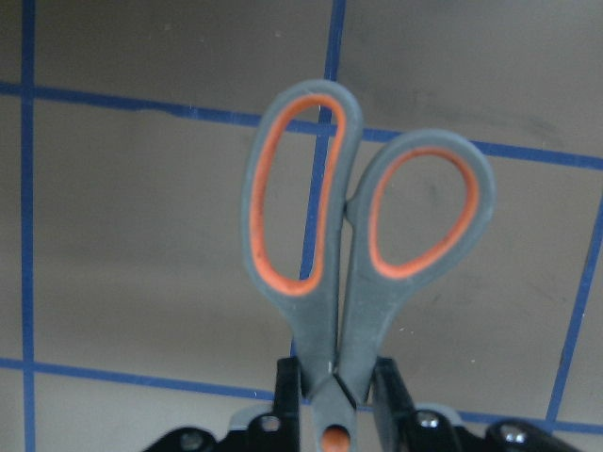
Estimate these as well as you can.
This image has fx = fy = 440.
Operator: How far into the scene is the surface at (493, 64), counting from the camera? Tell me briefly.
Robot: Approximately 34 cm.
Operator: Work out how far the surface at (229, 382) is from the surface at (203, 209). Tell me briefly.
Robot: That's roughly 16 cm.
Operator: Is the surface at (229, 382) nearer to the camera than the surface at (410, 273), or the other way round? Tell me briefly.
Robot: The nearer one is the surface at (410, 273).
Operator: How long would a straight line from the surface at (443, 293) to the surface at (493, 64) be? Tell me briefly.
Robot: 19 cm or so.
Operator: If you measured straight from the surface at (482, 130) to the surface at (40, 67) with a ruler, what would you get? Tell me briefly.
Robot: Around 35 cm, point to point.
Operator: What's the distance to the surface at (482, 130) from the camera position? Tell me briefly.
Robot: 35 cm or so.
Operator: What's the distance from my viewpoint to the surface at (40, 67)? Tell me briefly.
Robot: It's roughly 34 cm from the lens.
